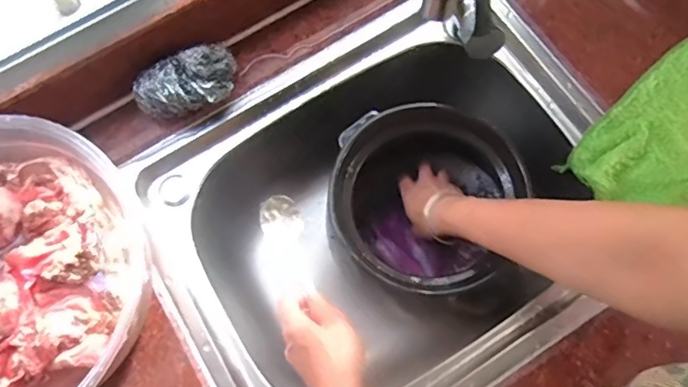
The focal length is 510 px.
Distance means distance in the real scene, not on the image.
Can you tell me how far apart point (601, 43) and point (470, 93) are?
0.578 ft

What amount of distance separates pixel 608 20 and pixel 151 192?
1.809 feet

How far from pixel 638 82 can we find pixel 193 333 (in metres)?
0.537

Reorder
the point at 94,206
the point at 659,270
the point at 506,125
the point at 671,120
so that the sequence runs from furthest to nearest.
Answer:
the point at 506,125, the point at 671,120, the point at 94,206, the point at 659,270

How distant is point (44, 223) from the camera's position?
1.492 feet

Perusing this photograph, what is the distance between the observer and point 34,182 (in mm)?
460

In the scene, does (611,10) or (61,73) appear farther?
(611,10)

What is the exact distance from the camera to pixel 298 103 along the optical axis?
1.964 feet

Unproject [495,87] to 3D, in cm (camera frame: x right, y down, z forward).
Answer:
(19.6, -13.8, 66.1)

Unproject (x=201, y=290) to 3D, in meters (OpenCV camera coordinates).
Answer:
(-0.150, 0.102, 0.536)

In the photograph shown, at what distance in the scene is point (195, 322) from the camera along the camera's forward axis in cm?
51.4

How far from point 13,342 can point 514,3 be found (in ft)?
1.997

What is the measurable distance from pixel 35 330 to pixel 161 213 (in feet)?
0.549

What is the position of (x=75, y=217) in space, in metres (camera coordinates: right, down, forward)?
(-0.244, 0.021, 0.462)

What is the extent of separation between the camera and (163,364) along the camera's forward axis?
0.493 m

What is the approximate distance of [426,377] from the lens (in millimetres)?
507

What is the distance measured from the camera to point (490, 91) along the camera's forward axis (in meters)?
0.673

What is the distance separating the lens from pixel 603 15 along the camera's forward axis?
0.584 m

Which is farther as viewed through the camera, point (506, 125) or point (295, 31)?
point (506, 125)

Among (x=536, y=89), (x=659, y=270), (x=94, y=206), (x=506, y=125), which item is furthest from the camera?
(x=506, y=125)

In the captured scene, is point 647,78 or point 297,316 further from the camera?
point 647,78

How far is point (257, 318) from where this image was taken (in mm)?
652

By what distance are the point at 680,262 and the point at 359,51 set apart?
1.294ft
